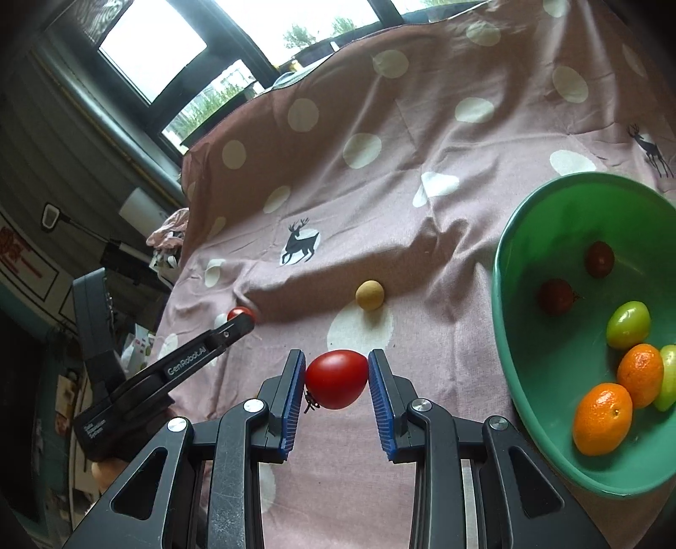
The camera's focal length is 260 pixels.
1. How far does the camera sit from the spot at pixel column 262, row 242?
About 41.8cm.
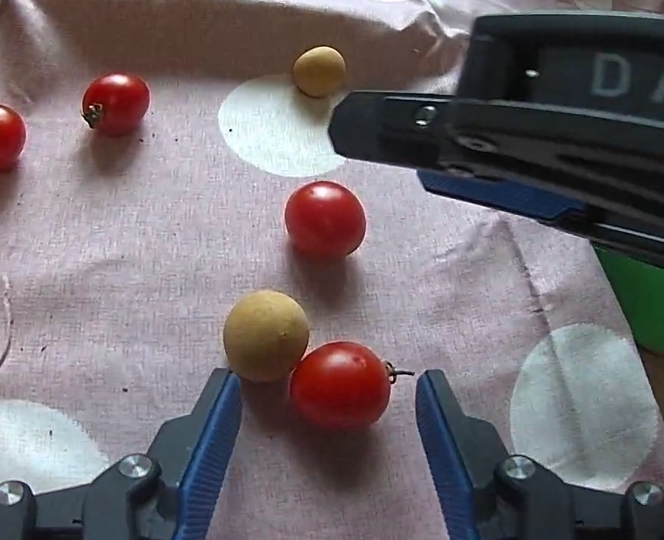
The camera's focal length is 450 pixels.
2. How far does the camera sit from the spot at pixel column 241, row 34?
About 20.4cm.
